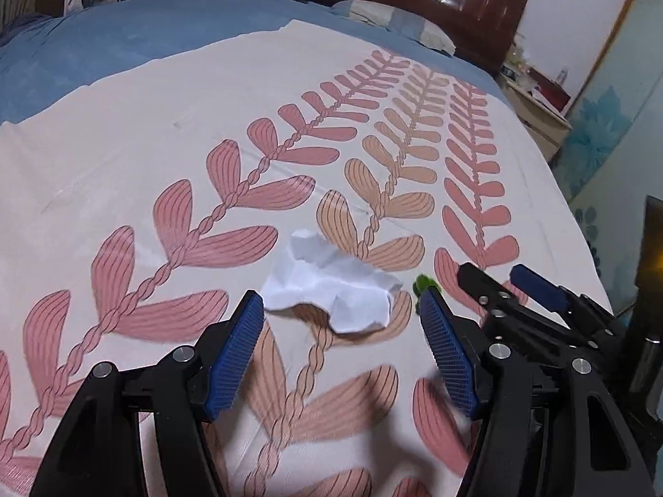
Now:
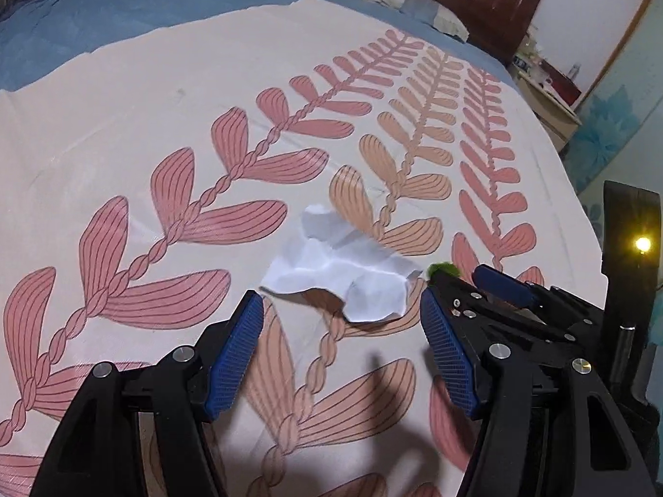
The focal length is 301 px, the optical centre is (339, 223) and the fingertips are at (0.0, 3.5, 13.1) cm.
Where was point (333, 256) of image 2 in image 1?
[320, 275]
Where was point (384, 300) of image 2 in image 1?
[368, 312]
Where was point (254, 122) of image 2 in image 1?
[245, 152]
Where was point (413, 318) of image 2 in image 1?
[397, 327]
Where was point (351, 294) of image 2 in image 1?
[336, 308]
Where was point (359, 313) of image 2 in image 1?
[344, 324]
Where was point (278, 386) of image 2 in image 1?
[272, 390]
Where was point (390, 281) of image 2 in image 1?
[373, 295]
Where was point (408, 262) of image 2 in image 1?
[390, 277]
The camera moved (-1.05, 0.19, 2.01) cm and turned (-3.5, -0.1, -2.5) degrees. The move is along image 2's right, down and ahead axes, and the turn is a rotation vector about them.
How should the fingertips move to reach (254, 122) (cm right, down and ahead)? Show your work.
Match in image 1: (245, 152)
Lens distortion: small
With the camera's turn undone = (245, 152) rotated by (3.5, 0.1, 2.5) degrees = (248, 128)
Parallax in x = 248 - 254 = -6 px, too small to triangulate
Estimated depth ≈ 25.4 cm
Right of the camera ≈ -7.7 cm
Down from the camera ≈ -9.1 cm
Offset = (right, down, depth) - fingertips = (-7.7, -9.1, 25.4) - (0.0, 3.5, 13.1) = (-7.7, -12.6, 12.3) cm
Is that point where the fingertips would close? no
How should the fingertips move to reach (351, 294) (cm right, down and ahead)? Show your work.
Match in image 1: (336, 308)
Lens distortion: small
With the camera's turn undone = (336, 308) rotated by (3.5, 0.1, 2.5) degrees = (333, 288)
Parallax in x = 333 - 351 = -18 px
Pixels from centre = 333 - 339 = -6 px
Depth = (focal length · move right - pixels from centre · move ahead) / parallax = (301 · (-1.05) - (-6) · 2.01) / (-18) = (-316.05 - (-12.06)) / (-18) = -303.99 / (-18) = 16.9 cm
Right of the camera = (x - centre x) · depth / focal length = (351 - 339) · 16.9 / 301 = 0.7 cm
Down from the camera = (y - centre y) · depth / focal length = (294 - 223) · 16.9 / 301 = 4.0 cm
Offset = (right, down, depth) - fingertips = (0.7, 4.0, 16.9) - (0.0, 3.5, 13.1) = (0.7, 0.5, 3.8) cm
Is that point where the fingertips would close? no
